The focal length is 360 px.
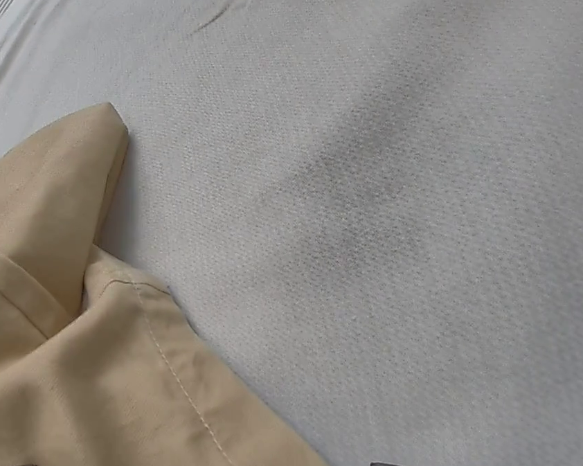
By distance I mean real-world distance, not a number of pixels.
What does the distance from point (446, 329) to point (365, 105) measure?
0.075 meters

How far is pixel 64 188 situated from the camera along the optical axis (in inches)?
5.50

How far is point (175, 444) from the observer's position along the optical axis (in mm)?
88

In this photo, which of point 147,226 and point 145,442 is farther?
point 147,226

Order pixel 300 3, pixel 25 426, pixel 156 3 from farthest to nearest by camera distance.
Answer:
pixel 156 3 > pixel 300 3 > pixel 25 426

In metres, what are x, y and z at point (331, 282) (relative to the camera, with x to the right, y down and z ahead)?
(0.012, 0.015, 0.111)

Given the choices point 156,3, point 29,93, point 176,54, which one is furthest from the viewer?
point 29,93

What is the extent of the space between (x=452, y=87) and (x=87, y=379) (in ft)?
0.469

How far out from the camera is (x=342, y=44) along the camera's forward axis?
13.5 centimetres

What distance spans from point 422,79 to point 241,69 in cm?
8.1

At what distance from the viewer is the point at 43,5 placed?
1.423 feet

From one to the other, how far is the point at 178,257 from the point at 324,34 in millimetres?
109

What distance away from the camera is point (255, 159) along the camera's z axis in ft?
0.459

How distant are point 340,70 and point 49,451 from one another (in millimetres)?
160

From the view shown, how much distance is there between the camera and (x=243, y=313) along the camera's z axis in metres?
0.122

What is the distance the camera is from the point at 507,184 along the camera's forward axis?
0.094 meters

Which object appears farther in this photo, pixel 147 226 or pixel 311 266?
pixel 147 226

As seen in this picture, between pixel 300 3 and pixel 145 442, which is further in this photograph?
pixel 300 3

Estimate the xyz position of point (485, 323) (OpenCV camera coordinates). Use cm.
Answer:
(5.0, 2.1, 8.7)

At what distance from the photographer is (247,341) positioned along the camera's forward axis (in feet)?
0.388

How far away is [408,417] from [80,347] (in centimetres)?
9.7

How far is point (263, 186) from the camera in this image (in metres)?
0.134

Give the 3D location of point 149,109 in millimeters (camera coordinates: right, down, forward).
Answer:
(-76, -71, 188)
